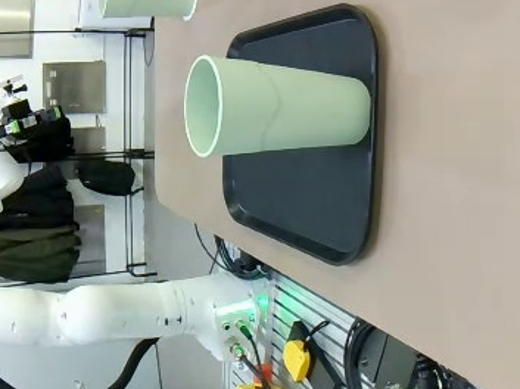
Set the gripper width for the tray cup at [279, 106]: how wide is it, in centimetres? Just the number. 7.5
